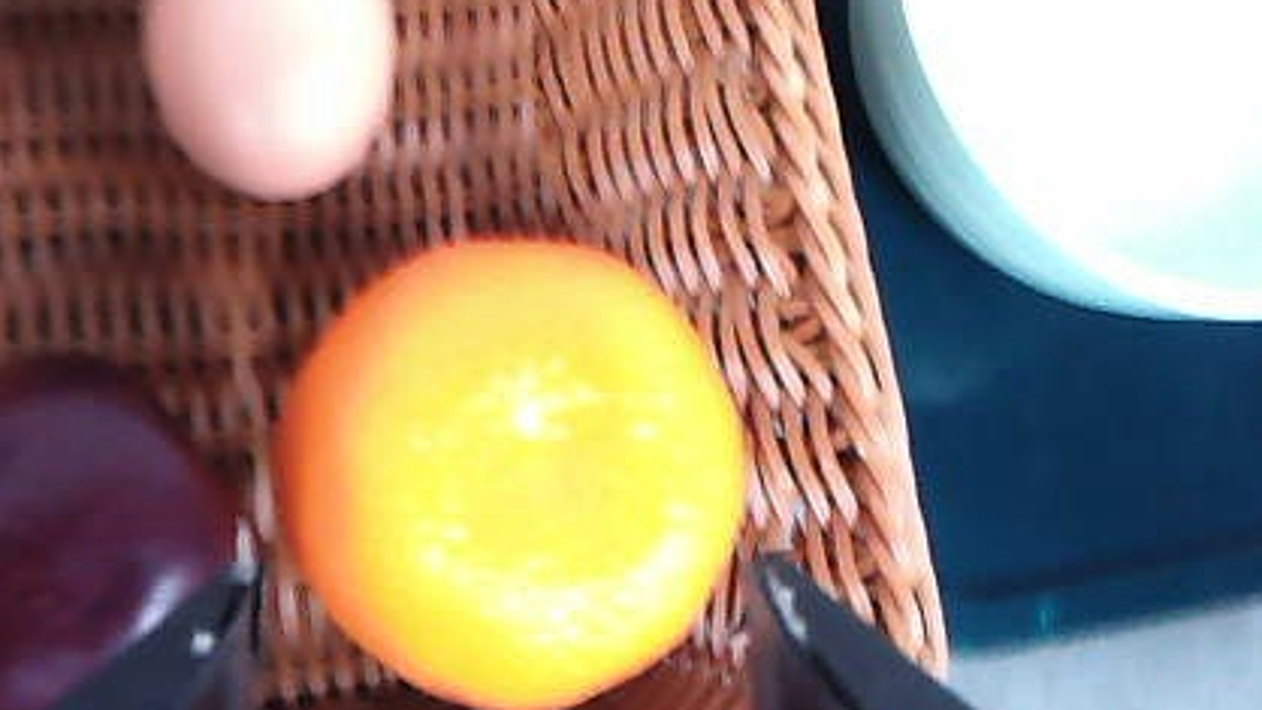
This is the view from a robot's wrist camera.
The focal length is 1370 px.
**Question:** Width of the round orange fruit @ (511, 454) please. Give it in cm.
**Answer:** Around 7.5cm, I'd say.

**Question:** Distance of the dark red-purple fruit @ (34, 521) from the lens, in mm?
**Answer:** 186mm, roughly.

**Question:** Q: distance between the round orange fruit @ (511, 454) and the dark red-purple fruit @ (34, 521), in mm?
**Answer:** About 68mm, straight-line.

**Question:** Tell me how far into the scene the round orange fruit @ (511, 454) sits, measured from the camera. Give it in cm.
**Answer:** Roughly 20.8cm.

